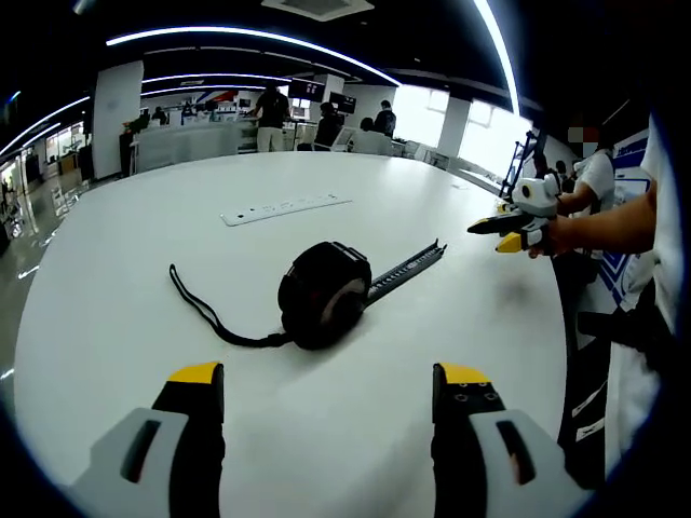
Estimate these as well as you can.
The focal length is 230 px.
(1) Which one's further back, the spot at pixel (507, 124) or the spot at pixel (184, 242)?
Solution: the spot at pixel (507, 124)
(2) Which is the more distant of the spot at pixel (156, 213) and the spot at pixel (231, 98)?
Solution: the spot at pixel (231, 98)
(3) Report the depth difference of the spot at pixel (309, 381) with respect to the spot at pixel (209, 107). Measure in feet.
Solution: -13.0 feet
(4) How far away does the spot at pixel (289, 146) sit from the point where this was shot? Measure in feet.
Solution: 11.1 feet
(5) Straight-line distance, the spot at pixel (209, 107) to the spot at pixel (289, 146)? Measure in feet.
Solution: 10.8 feet
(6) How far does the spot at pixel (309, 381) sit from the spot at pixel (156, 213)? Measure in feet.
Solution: 1.4 feet
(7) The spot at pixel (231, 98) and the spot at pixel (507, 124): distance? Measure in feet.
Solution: 22.8 feet
